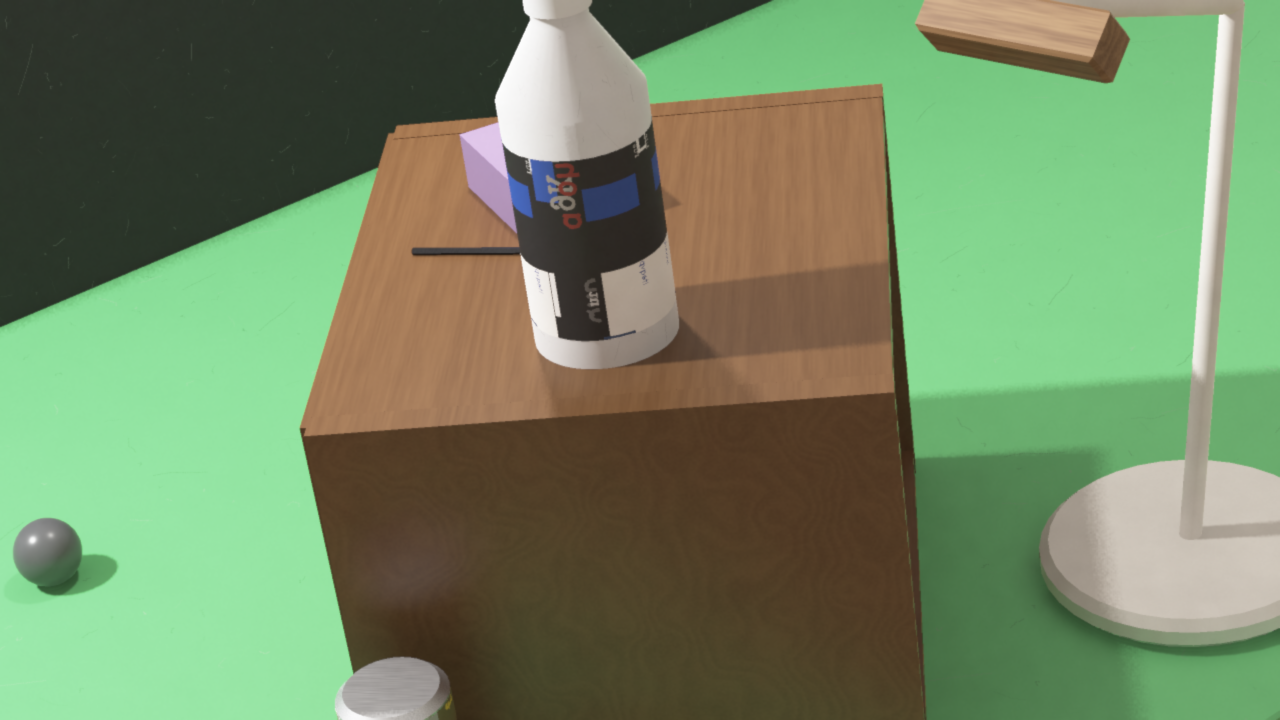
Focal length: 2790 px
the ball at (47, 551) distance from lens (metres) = 1.6
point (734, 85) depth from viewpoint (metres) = 2.1
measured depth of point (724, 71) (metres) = 2.1
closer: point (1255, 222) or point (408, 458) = point (408, 458)
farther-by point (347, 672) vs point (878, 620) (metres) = 0.2
